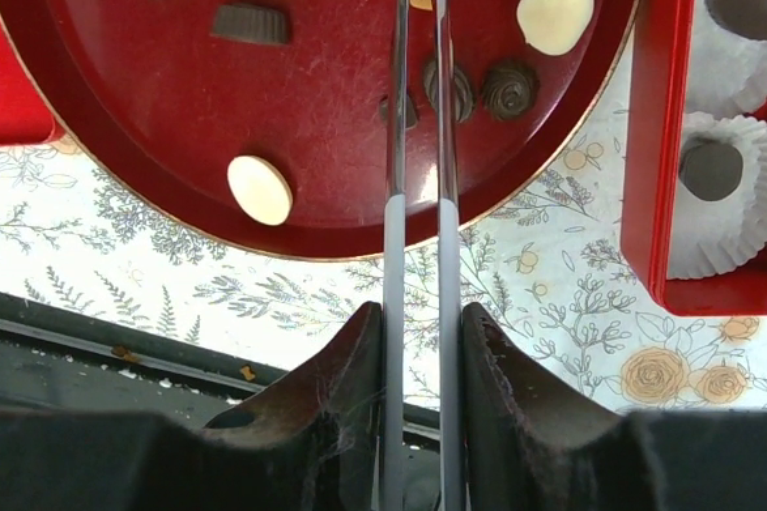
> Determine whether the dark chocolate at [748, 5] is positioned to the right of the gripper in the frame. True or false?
True.
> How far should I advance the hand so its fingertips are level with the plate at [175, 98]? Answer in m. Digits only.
0.166
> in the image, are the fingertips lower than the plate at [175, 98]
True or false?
True.
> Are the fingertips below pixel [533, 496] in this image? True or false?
False.
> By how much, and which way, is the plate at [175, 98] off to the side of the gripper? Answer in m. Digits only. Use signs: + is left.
0.130
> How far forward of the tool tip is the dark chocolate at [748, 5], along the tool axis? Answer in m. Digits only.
0.157
